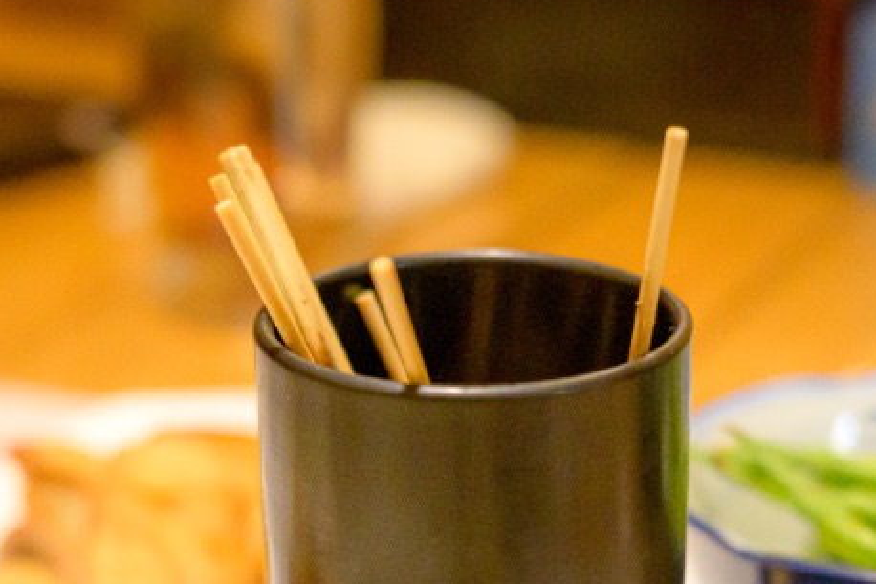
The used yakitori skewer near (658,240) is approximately 0.3 centimeters in width.
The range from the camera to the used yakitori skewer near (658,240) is 39.2 centimeters.
